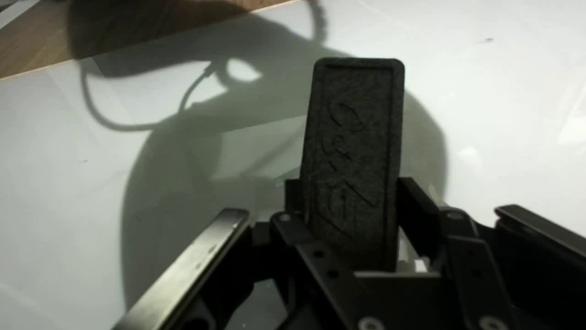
| pixel (204,30) depth (from camera) | 0.544 m |
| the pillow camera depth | not in view |
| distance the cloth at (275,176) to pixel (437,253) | no cloth visible |
| pixel of the eraser | (354,151) |
